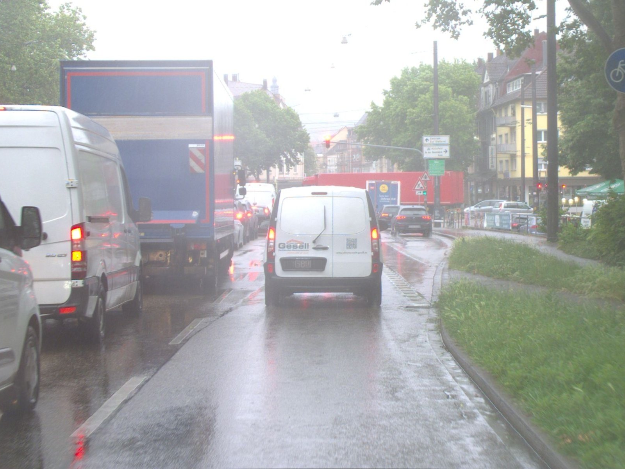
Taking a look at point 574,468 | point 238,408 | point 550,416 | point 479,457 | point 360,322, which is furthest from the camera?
point 238,408

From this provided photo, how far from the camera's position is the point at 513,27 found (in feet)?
127

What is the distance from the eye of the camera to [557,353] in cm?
1082

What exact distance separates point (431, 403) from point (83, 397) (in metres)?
4.71

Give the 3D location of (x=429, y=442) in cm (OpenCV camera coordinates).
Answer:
(76, 134, 869)

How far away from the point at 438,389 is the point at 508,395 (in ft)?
3.38

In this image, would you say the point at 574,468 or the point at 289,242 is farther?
the point at 289,242

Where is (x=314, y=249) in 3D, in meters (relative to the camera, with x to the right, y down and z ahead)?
(0.02, 0.22, 19.24)

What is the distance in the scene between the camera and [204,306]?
72.8ft

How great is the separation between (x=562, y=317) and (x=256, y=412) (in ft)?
32.1

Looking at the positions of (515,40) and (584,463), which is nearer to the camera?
(584,463)

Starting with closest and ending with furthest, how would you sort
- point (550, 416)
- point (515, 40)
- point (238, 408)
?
point (550, 416)
point (238, 408)
point (515, 40)

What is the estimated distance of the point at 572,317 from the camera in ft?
41.8

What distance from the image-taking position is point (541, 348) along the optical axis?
1103 cm

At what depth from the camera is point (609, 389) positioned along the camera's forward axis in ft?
27.4

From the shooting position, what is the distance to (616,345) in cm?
1045

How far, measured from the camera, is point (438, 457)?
816 cm

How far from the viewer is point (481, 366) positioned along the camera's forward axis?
1202cm

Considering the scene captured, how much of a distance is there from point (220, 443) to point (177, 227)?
362 centimetres

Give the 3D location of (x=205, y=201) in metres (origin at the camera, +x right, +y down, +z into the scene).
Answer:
(-1.77, -0.54, 22.24)

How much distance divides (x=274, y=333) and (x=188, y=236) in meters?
2.14

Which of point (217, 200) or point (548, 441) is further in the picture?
point (217, 200)

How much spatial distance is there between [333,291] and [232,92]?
4.58 meters
